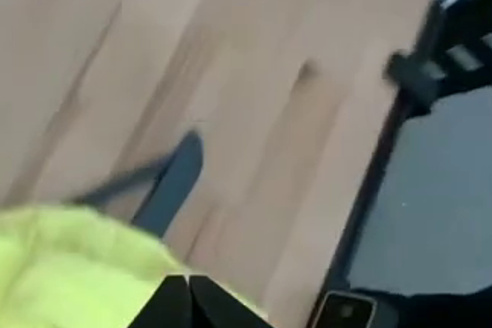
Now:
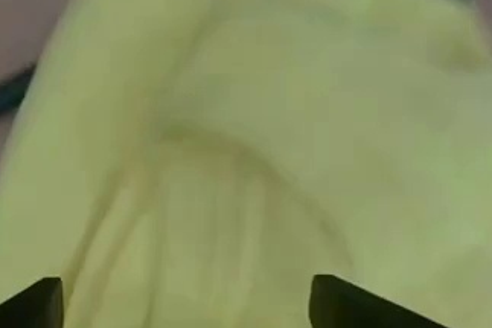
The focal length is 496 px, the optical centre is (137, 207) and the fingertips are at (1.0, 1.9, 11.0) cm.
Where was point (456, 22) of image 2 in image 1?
[153, 252]
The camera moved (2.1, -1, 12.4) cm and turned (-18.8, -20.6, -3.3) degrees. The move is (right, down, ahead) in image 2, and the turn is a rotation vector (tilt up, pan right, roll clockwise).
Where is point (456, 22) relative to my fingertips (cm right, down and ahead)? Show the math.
Same point in image 1: (153, 252)
Lens distortion: small
Corrected for the turn = (153, 252) rotated by (18.8, 20.6, 3.3) degrees = (349, 89)
Parallax in x = 349 - 456 = -107 px
Pixels from centre = 349 - 137 = 212 px
Depth = (focal length × move right - pixels from centre × move ahead) / parallax = (496 × 2.1 - 212 × 12.4) / (-107) = (1041.6 - 2628.8) / (-107) = -1587.2 / (-107) = 14.8 cm
Right of the camera = (x - centre x) × depth / focal length = (456 - 137) × 14.8 / 496 = 9.5 cm
Down from the camera = (y - centre y) × depth / focal length = (22 - 207) × 14.8 / 496 = -5.5 cm
From the fingertips = (right, down, depth) - fingertips = (9.5, -5.5, 14.8) - (1.0, 1.9, 11.0) = (8.5, -7.4, 3.8) cm
Is that point where the fingertips would close? no
